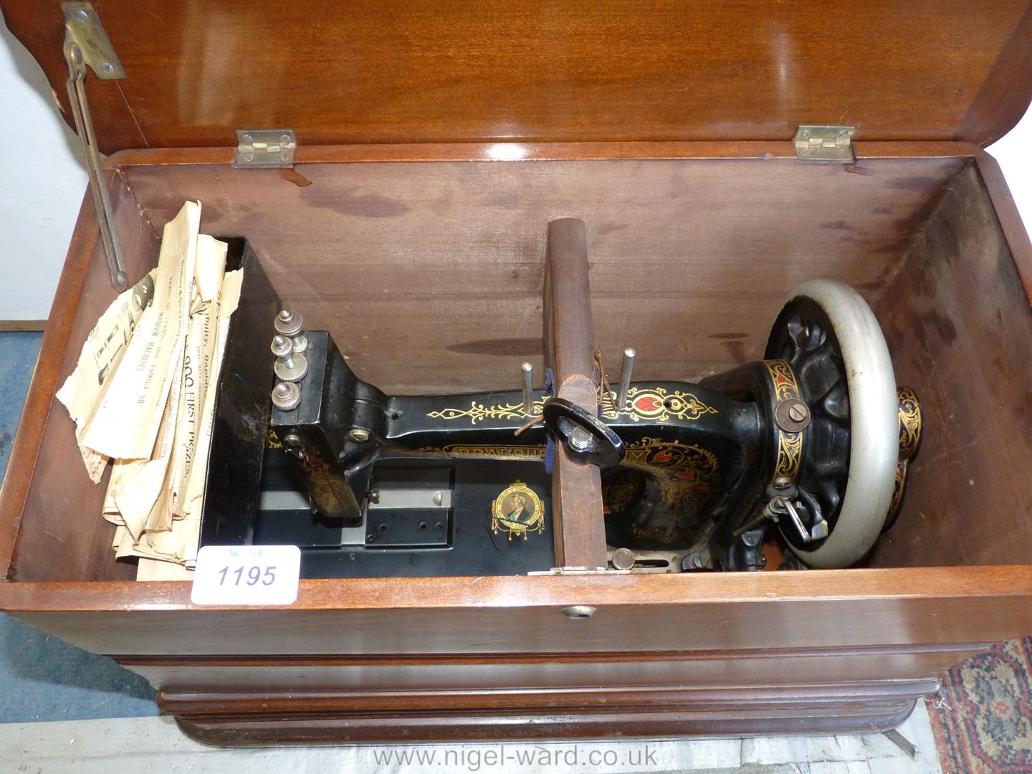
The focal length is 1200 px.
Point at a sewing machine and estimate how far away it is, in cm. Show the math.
Pixel: (507, 446)
Edges: (213, 461), (919, 436)
Size in the image = sqrt((919 - 213)^2 + (461 - 436)^2) = 706 px
Real size ≈ 39.0 cm
Distance = focal length * real size / size in the image = 1200 * 39.0 / 706 = 66.3 cm
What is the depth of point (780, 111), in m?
0.682
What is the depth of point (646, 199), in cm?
71.7
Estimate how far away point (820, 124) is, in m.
0.691
